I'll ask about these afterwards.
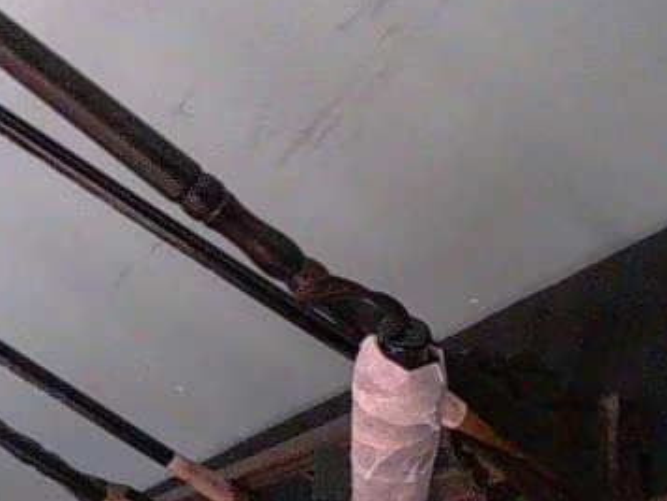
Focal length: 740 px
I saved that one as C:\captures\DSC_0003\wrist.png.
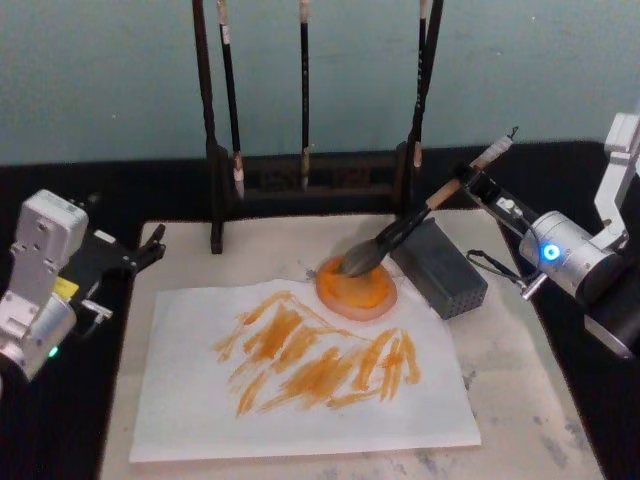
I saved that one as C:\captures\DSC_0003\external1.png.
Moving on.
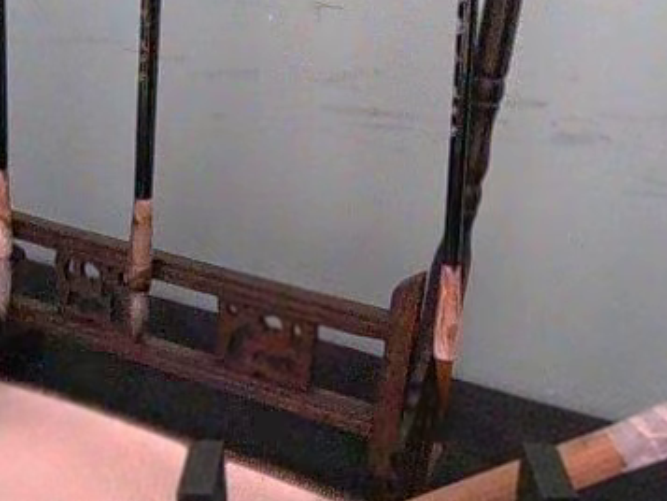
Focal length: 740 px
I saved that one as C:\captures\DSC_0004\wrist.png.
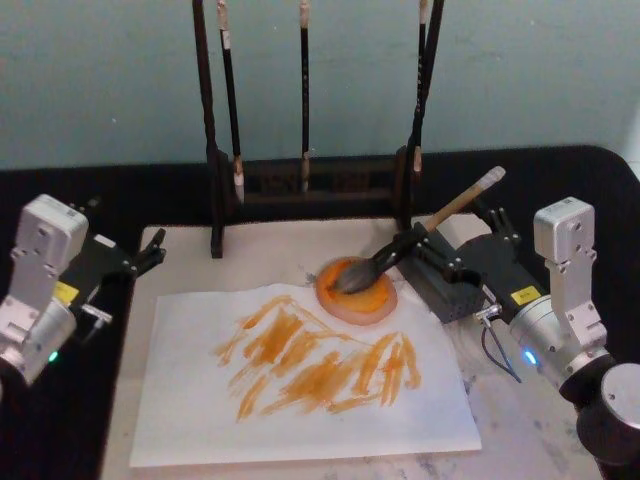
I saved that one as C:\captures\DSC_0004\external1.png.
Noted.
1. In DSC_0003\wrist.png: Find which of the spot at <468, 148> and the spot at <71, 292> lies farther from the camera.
That's the spot at <71, 292>.
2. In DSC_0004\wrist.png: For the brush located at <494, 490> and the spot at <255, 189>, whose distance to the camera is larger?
The more distant is the spot at <255, 189>.
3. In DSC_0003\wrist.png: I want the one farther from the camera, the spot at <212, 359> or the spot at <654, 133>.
It would be the spot at <212, 359>.
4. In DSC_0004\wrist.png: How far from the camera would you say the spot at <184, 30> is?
Estimated at 0.486 m.
